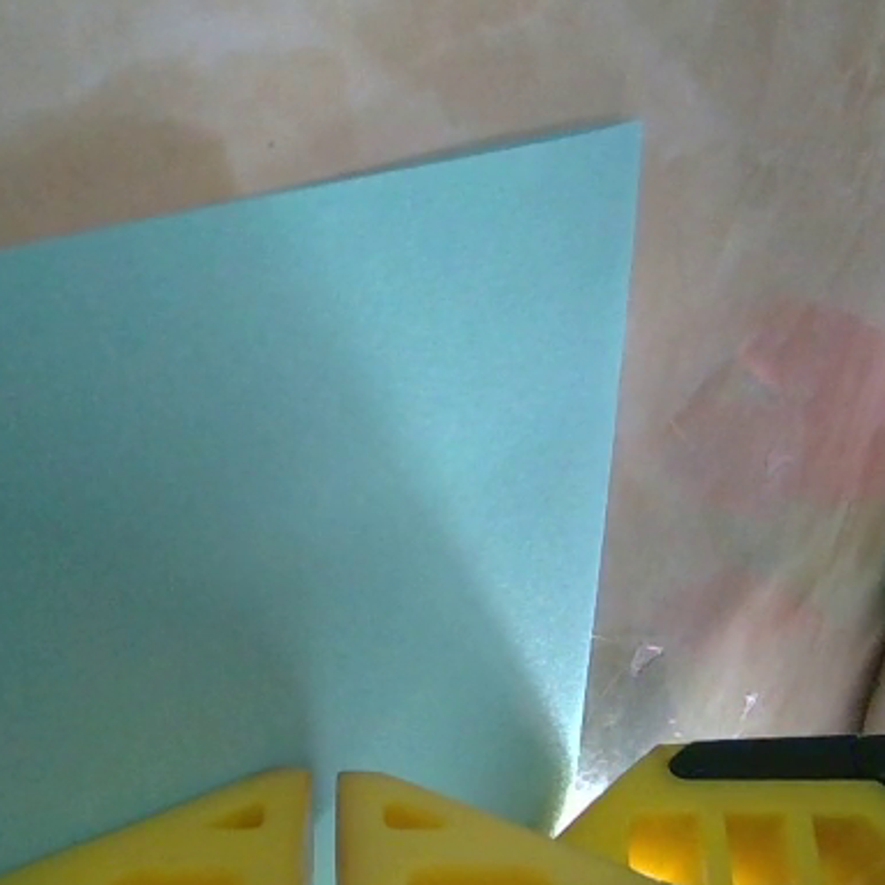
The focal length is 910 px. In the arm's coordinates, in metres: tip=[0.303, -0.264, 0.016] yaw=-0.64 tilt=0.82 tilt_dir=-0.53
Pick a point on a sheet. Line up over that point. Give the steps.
Sheet: pixel (169, 497)
Going straight down, the gripper lands at: (301, 801)
Offset right in the picture ≈ -0.015 m
Offset up in the picture ≈ 0.039 m
Picture right, in the arm's axes = (cos(yaw), sin(yaw)) = (cos(-0.64), sin(-0.64)) = (0.802, -0.597)
Picture up, in the arm's axes = (-sin(yaw), cos(yaw)) = (0.597, 0.802)
Move = offset right * picture right + offset up * picture up = -0.015 * (0.802, -0.597) + 0.039 * (0.597, 0.802) = (0.011, 0.040) m
New position = tip + move = (0.303, -0.264) + (0.011, 0.040) = (0.314, -0.224) m
Distance to move = sqrt(0.011^2 + 0.040^2) = 0.041 m
Lined up to begin with (within 0.02 m)? 0.041 >= 0.02, so no
